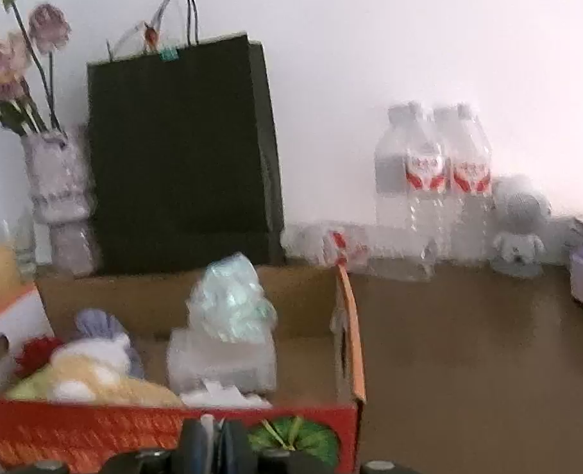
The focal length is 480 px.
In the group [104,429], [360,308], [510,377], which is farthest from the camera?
[360,308]

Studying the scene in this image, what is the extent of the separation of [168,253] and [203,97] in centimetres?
22.6

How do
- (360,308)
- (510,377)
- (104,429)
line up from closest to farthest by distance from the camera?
(104,429) < (510,377) < (360,308)

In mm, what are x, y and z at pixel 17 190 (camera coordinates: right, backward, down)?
(-531, -829, -110)

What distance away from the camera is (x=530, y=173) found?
0.650m

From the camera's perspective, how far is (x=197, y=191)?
63.4 cm

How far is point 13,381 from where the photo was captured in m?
0.388

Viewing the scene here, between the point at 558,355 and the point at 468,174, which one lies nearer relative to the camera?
the point at 558,355

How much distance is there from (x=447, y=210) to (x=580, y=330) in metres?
0.256

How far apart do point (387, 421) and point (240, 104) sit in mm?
421

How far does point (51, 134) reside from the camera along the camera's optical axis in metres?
0.645

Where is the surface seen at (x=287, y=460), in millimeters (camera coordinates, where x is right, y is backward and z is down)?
(0, -90, 45)

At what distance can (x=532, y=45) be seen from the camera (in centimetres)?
60.1

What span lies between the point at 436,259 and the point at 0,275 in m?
0.611

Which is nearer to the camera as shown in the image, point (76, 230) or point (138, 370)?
point (138, 370)

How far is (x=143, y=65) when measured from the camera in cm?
61.9

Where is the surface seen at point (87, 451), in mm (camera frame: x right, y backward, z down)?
(-123, -249, 129)

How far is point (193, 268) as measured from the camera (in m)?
0.659

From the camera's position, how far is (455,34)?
622 millimetres

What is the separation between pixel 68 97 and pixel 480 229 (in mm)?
704

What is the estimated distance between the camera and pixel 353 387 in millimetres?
248

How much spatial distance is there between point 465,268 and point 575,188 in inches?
9.00
